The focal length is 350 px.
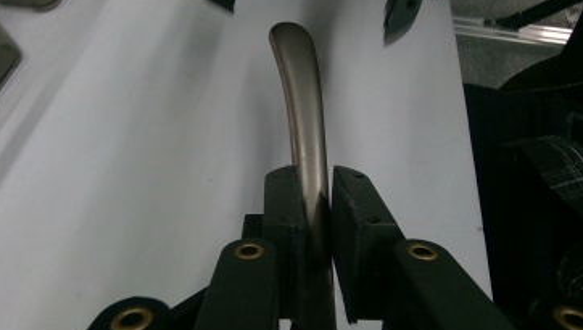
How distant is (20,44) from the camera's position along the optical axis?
209mm

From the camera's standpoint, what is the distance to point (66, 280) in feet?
0.468

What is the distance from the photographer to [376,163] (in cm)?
17.9

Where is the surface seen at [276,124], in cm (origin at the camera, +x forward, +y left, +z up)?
(18.8, 0.8, 2.1)

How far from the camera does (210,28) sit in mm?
223

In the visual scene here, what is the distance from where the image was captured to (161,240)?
154 mm

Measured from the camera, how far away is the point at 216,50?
0.213 m

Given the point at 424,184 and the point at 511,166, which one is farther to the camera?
the point at 511,166

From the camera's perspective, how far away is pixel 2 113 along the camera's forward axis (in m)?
0.183

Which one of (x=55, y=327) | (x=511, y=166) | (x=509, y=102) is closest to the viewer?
(x=55, y=327)

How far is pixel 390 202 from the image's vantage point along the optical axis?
169 millimetres

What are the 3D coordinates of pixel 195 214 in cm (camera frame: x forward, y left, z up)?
(16.0, 4.4, -2.3)

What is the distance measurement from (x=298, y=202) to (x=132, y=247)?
10.1 centimetres

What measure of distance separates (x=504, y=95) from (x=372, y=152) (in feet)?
0.691

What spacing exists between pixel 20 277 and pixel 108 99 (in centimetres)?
9.8

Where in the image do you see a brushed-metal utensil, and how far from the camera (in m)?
(301, 84), 0.126 m

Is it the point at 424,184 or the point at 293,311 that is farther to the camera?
the point at 424,184

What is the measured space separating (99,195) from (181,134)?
0.049 meters
